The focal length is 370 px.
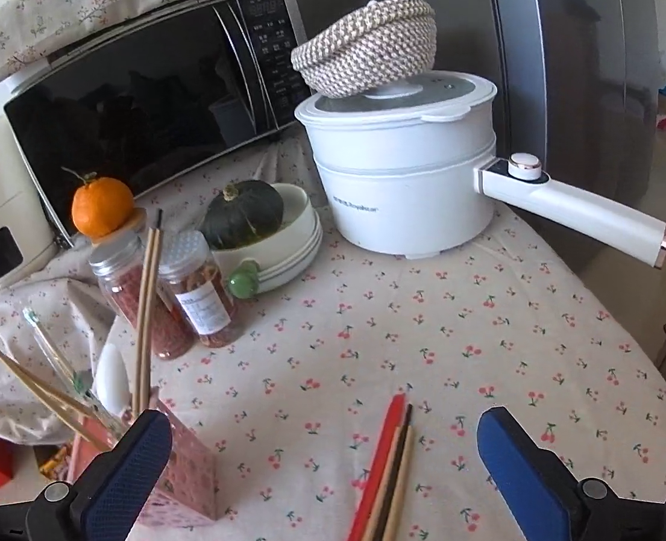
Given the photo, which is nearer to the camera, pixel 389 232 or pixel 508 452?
pixel 508 452

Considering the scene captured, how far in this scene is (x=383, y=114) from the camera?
31.8cm

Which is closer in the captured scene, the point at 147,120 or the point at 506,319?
the point at 506,319

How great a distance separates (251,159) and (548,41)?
1.645 ft

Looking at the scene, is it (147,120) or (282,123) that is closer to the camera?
(147,120)

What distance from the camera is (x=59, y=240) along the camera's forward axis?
52.2 centimetres

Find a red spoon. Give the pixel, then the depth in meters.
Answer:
(361, 508), 0.222 meters

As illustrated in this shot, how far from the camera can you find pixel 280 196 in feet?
1.460

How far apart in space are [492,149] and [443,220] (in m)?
0.102

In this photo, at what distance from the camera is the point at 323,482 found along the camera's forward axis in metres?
0.248

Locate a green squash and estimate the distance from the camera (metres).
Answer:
(242, 208), 0.407 metres

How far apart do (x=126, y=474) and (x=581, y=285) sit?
16.38 inches

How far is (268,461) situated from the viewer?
27.1cm

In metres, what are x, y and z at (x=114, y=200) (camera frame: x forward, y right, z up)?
(0.381, -0.256, 0.088)

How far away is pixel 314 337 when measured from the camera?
0.369m

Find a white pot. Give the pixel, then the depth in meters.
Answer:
(401, 171), 0.351 meters

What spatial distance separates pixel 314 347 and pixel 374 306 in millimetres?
77

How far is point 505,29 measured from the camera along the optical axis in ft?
1.264

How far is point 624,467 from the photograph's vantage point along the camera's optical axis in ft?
0.604

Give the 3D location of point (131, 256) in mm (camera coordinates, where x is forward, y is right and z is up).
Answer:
(313, -188, 17)

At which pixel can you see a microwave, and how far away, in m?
(155,92), 0.442 m
